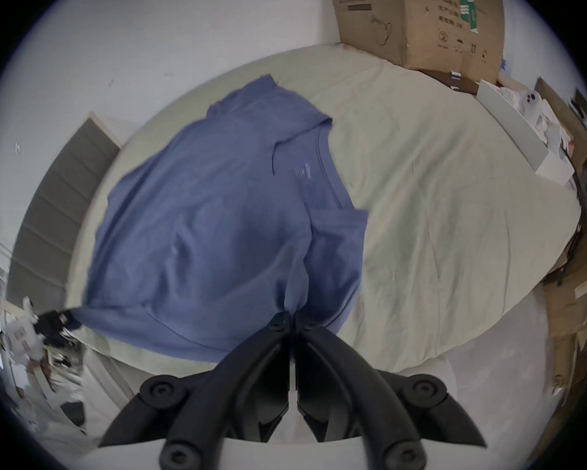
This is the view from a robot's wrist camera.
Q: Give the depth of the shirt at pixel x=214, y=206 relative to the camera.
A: Approximately 236 millimetres.
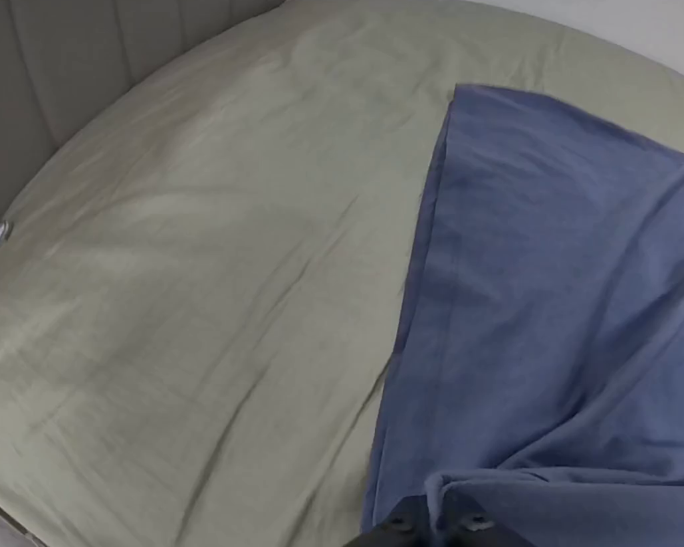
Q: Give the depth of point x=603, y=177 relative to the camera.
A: Approximately 275 millimetres.
